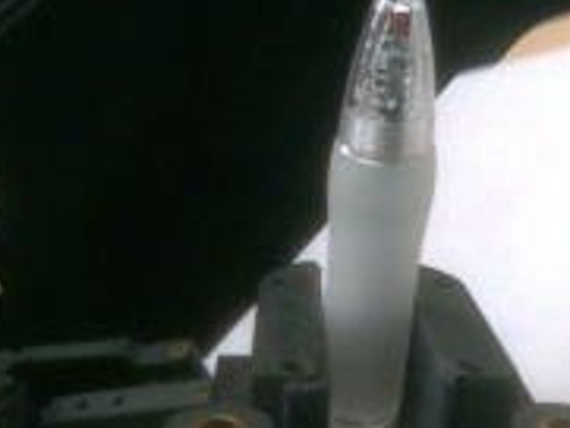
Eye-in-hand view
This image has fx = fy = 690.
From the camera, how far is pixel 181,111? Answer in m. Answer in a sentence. From where the picture was taken, pixel 181,111 is about 1.228m away.
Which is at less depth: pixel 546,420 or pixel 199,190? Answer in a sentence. Between pixel 546,420 and pixel 199,190, the one that comes first in depth is pixel 546,420.
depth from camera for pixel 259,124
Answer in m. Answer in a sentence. The camera is separated from pixel 259,124 by 1.290m.
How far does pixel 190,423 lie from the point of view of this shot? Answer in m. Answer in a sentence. Pixel 190,423 sits 0.067m from the camera.
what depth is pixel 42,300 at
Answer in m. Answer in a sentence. In this image, the depth of pixel 42,300 is roughly 1.129m.
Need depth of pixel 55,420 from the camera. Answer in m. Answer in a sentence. The depth of pixel 55,420 is 0.171m.
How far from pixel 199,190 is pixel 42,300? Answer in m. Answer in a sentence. A string stretched from pixel 42,300 to pixel 199,190 would measure 0.331m.
